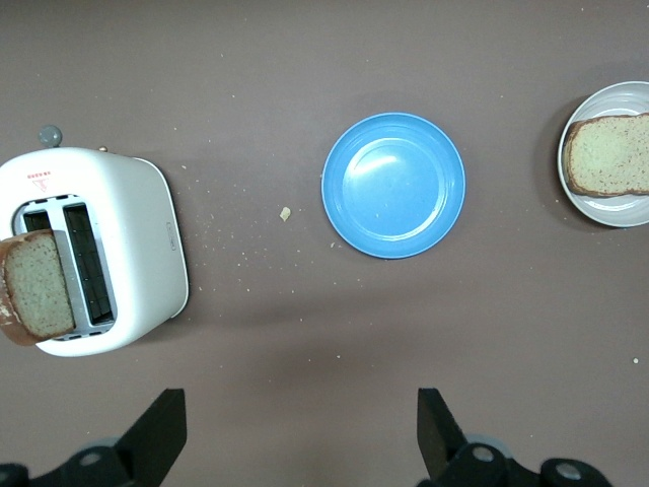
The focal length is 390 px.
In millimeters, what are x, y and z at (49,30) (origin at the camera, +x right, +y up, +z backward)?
(-382, 297, -535)

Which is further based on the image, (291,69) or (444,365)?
(444,365)

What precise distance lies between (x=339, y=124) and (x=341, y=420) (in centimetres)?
44.1

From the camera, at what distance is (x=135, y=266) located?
0.422 m

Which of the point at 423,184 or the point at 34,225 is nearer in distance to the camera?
the point at 34,225

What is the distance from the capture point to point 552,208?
0.572 meters

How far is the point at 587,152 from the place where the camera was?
1.772ft

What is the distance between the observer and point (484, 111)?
0.556 m

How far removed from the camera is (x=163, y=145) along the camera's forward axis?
1.815ft

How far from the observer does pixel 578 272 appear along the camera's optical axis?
1.907ft

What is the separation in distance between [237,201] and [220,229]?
1.89 inches

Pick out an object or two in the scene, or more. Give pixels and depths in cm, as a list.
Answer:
- white toaster (138, 245): 43.1 cm
- blue plate (393, 184): 55.5 cm
- beige plate (608, 211): 56.5 cm

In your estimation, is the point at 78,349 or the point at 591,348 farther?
the point at 591,348

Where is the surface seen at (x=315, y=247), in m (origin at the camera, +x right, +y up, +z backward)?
(-0.017, 0.001, -0.571)

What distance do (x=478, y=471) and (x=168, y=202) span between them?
522 millimetres

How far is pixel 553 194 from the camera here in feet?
1.870

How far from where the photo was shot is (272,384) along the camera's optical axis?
59.2 centimetres

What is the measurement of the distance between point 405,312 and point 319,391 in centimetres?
17.5
